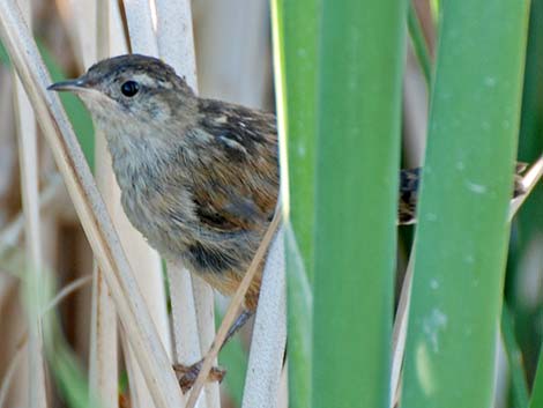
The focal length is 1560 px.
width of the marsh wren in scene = 4.2 centimeters
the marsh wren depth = 41.7 centimeters
